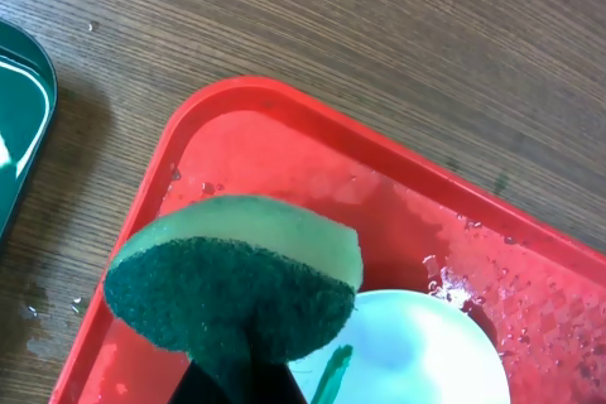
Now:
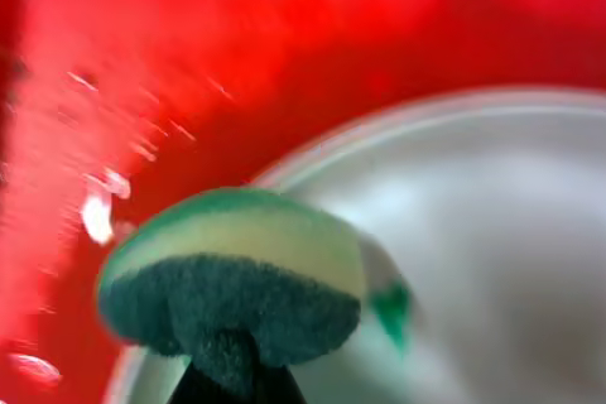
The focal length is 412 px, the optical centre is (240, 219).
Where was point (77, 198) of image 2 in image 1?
hidden
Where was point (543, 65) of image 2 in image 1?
[409, 247]
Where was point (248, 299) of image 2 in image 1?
moved
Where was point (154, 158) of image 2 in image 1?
hidden
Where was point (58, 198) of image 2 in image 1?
hidden
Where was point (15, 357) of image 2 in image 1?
hidden
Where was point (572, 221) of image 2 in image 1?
[400, 316]
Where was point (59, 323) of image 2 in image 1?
hidden
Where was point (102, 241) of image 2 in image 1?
hidden
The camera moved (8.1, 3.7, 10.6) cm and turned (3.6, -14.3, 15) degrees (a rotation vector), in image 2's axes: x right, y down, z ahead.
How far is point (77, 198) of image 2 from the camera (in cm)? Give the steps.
Match in image 1: hidden, so can't triangulate
Estimated depth ~ 10.9 cm
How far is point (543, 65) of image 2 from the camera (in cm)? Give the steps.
Match in image 1: (409, 247)
Lens distortion: small
With the camera's turn undone = (409, 247) rotated by (-3.6, 14.3, -15) degrees = (551, 213)
Disparity in y = 213 - 65 = 148 px
Pixels from centre = 213 - 219 = -6 px
Depth = (focal length * move down - pixels from centre * move ahead) / disparity = (412 * 3.7 - (-6) * 10.6) / 148 = (1524.4 - (-63.6)) / 148 = 1588 / 148 = 10.7 cm
